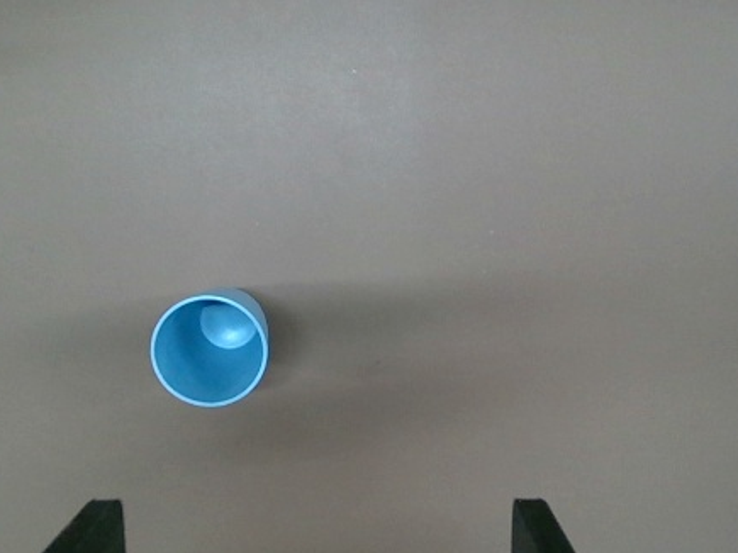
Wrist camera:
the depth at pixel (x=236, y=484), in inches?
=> 22.7 in
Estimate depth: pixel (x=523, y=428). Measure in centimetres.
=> 58.6 cm
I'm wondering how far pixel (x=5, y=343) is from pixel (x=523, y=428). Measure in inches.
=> 17.6 in
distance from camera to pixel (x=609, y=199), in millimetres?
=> 557 mm
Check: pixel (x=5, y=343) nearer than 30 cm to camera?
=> no
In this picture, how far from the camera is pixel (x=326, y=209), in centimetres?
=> 54.1 cm
